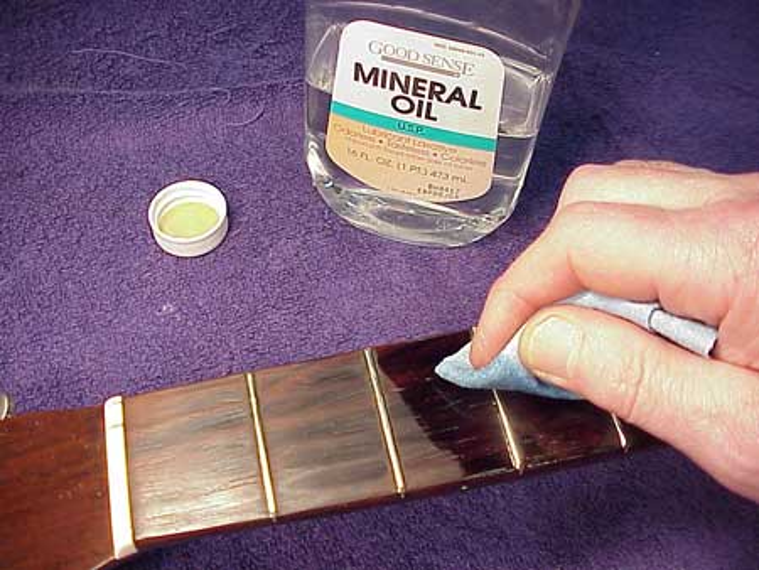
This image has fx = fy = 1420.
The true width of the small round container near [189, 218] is 2.8 centimeters.
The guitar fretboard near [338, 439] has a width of 4.1 centimeters.
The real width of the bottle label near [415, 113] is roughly 5.6 centimeters.
